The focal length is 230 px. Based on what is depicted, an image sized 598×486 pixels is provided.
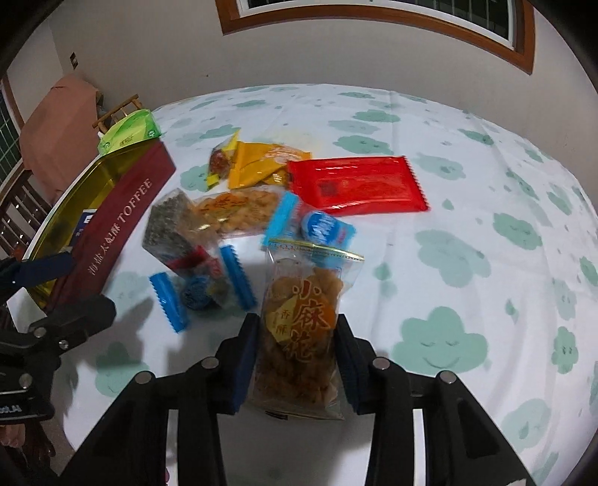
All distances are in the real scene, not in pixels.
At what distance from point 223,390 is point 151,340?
0.105 meters

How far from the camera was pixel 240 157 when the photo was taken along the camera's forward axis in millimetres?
202

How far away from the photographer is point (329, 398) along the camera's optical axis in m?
0.089

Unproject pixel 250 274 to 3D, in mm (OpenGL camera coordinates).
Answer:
(-30, -11, -155)

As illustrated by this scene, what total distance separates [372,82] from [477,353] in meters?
1.140

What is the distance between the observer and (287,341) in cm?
9.9

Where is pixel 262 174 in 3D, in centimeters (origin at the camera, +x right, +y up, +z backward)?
(-2.8, 7.3, -18.9)

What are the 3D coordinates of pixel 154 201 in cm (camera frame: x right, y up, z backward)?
(-16.1, 6.6, -22.4)

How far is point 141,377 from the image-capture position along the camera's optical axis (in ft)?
0.200

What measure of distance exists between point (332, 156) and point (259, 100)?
0.268 meters

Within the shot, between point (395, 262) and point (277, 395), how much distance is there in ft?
0.368

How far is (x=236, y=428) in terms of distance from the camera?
0.329ft

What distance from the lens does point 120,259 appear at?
0.597 ft

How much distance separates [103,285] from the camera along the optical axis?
0.547ft

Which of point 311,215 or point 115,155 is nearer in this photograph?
point 311,215

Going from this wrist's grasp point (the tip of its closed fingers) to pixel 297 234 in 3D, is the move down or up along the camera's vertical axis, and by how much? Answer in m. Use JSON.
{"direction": "up", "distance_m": 0.051}

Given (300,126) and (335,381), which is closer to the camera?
(335,381)

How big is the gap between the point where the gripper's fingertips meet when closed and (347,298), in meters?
0.035

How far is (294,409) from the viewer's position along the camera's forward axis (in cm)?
8.9

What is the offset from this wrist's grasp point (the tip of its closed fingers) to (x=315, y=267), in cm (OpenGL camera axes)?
(1.0, 3.2, 0.9)

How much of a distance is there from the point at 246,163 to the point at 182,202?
97 millimetres

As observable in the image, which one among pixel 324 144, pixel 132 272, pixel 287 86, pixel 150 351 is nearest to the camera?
pixel 150 351

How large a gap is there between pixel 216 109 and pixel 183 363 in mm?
454

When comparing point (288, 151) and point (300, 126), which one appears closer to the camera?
point (288, 151)

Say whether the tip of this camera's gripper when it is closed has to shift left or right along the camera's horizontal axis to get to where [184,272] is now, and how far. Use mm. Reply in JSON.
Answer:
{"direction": "left", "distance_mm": 67}

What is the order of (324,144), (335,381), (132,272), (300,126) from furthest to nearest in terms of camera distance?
1. (300,126)
2. (324,144)
3. (132,272)
4. (335,381)

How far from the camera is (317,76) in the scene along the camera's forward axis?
0.854 meters
